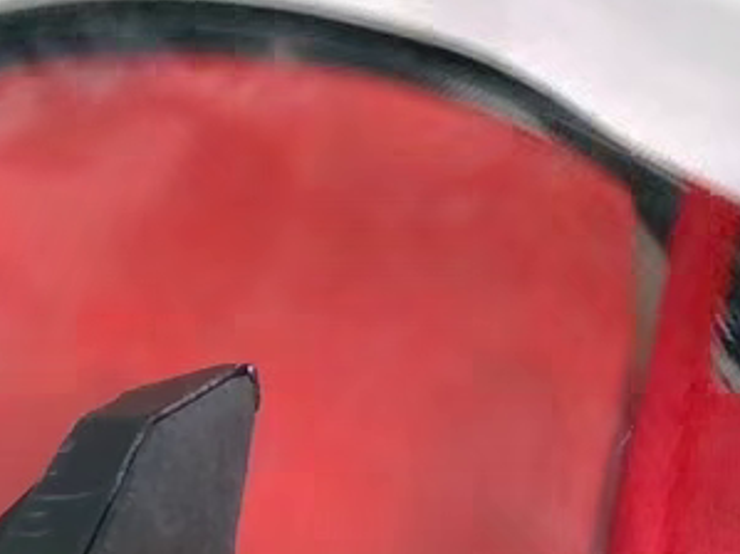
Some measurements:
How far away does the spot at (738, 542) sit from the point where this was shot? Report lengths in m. roughly 0.158 meters
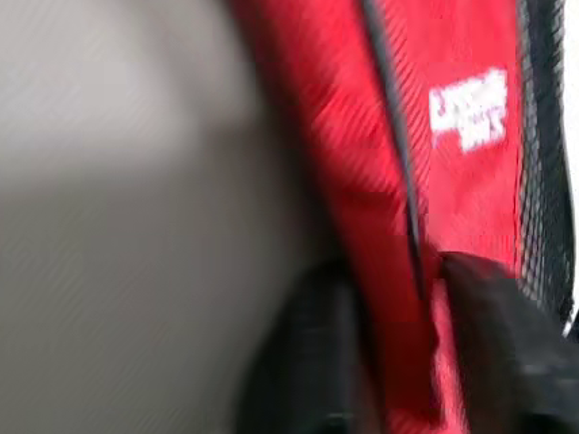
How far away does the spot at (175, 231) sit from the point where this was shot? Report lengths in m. roughly 0.079 meters
